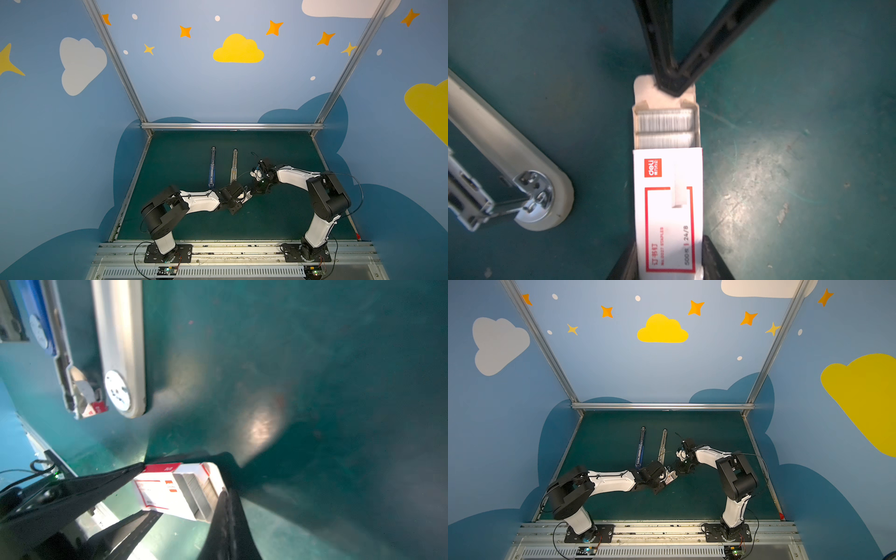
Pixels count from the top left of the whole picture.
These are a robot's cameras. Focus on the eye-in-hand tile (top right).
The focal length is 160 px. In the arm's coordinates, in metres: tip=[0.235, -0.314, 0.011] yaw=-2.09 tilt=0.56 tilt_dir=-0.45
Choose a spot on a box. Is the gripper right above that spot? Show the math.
Box: at (667, 213)
Spot straight below the gripper: (667, 238)
Gap right in the image ≈ 0.000 m
Gap up in the image ≈ 0.018 m
Image right, in the arm's axes = (cos(yaw), sin(yaw)) = (cos(-2.09), sin(-2.09)) = (-0.496, -0.868)
Image up, in the arm's axes = (-sin(yaw), cos(yaw)) = (0.868, -0.496)
Move = gap right · image right + gap up · image up = 0.000 · (-0.496, -0.868) + 0.018 · (0.868, -0.496) = (0.016, -0.009) m
New position = tip + move = (0.235, -0.314) + (0.016, -0.009) = (0.251, -0.323) m
Length of the move = √(0.016² + (-0.009)²) = 0.018 m
Lined up (within 0.02 m)? 0.018 < 0.02, so yes
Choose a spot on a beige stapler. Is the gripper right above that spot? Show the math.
Beige stapler: at (508, 147)
Spot straight below the gripper: (667, 238)
Gap right in the image ≈ -0.099 m
Gap up in the image ≈ 0.052 m
Image right, in the arm's axes = (cos(yaw), sin(yaw)) = (cos(-2.09), sin(-2.09)) = (-0.496, -0.868)
Image up, in the arm's axes = (-sin(yaw), cos(yaw)) = (0.868, -0.496)
Move = gap right · image right + gap up · image up = -0.099 · (-0.496, -0.868) + 0.052 · (0.868, -0.496) = (0.094, 0.060) m
New position = tip + move = (0.235, -0.314) + (0.094, 0.060) = (0.329, -0.254) m
Length of the move = √(0.094² + 0.060²) = 0.112 m
Lined up (within 0.02 m)? 0.112 ≥ 0.02, so no
